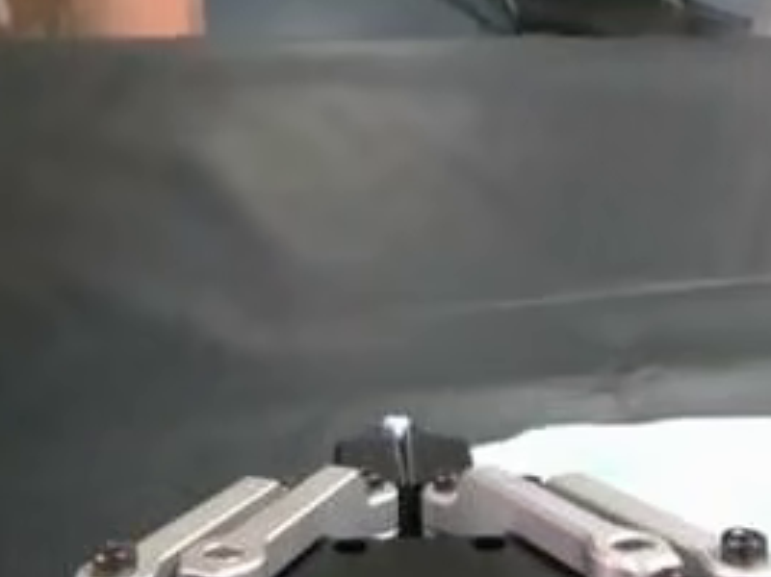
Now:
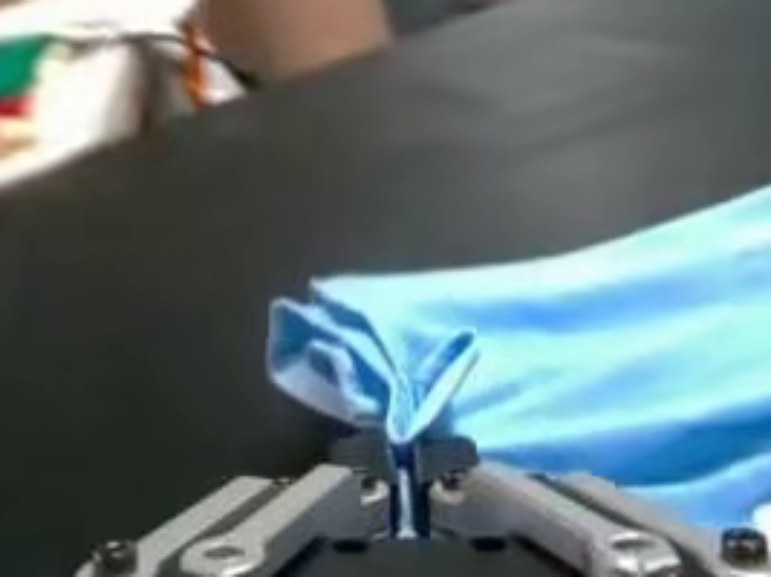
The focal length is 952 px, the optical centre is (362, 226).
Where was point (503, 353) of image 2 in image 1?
out of view
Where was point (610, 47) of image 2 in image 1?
[476, 216]
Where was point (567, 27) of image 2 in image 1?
[422, 140]
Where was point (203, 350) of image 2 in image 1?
out of view
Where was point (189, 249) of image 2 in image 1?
out of view
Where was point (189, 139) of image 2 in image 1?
out of view
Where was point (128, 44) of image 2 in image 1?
out of view
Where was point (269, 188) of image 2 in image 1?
out of view
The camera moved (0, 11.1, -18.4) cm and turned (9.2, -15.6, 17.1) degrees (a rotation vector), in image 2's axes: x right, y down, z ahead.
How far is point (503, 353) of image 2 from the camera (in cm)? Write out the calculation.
Match in image 1: out of view, so can't triangulate
Depth by eye ~ 28.2 cm
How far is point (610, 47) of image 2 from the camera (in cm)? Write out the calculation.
Match in image 1: (476, 216)
Lens distortion: small
Without the rotation = (476, 216) rotated by (-9.2, 15.6, -17.1) degrees = (769, 297)
Parallax in y = 297 - 47 = 250 px
Pixels from centre = 297 - 226 = 71 px
Depth = (focal length * move down - pixels from centre * move ahead) / parallax = (952 * 11.1 - 71 * (-18.4)) / 250 = (10567.2 - (-1306.4)) / 250 = 11873.6 / 250 = 47.5 cm
